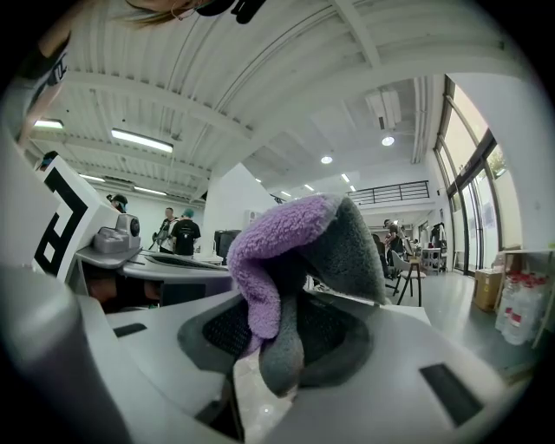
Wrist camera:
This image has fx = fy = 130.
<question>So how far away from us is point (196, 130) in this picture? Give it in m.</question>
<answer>About 1.73 meters</answer>
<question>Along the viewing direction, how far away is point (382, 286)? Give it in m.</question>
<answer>About 0.07 meters</answer>
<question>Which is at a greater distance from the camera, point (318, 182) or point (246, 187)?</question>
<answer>Point (318, 182)</answer>
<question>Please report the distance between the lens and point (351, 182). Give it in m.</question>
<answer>About 5.45 meters</answer>
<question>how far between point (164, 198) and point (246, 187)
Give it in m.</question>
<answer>About 3.13 meters</answer>
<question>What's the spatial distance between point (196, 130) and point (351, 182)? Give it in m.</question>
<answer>About 6.11 meters</answer>
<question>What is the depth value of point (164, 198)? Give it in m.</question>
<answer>About 3.87 meters</answer>
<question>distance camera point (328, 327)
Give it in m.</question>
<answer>About 0.06 meters</answer>
